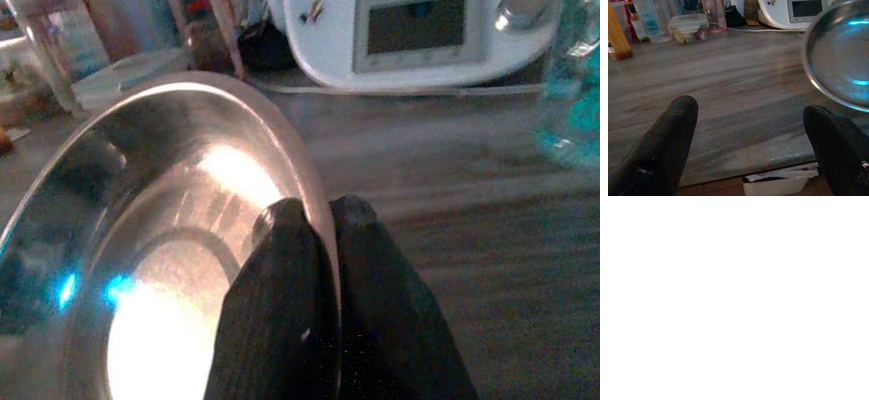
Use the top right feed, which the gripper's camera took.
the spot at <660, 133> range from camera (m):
0.06
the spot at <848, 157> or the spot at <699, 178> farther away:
spot at <699, 178>
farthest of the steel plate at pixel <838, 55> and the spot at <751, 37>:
spot at <751, 37>
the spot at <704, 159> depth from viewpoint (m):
0.16
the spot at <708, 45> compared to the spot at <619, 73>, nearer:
spot at <619, 73>
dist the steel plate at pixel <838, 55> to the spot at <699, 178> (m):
0.21
